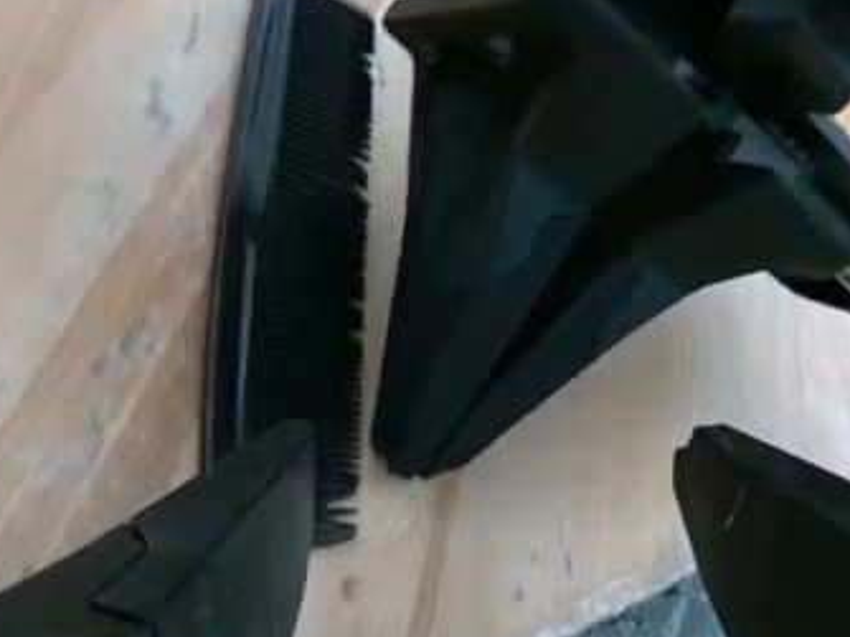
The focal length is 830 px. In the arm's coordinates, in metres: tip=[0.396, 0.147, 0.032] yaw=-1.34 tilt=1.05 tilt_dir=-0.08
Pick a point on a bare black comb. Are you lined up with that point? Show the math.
Bare black comb: at (287, 232)
Spot straight below the gripper: (372, 542)
Gap right in the image ≈ -0.021 m
Gap up in the image ≈ 0.053 m
Image right, in the arm's axes = (cos(yaw), sin(yaw)) = (cos(-1.34), sin(-1.34)) = (0.229, -0.973)
Image up, in the arm's axes = (-sin(yaw), cos(yaw)) = (0.973, 0.229)
Move = gap right × image right + gap up × image up = -0.021 × (0.229, -0.973) + 0.053 × (0.973, 0.229) = (0.047, 0.033) m
New position = tip + move = (0.396, 0.147) + (0.047, 0.033) = (0.443, 0.180) m
Length of the move = √(0.047² + 0.033²) = 0.057 m
Lined up (within 0.02 m)? 0.057 ≥ 0.02, so no
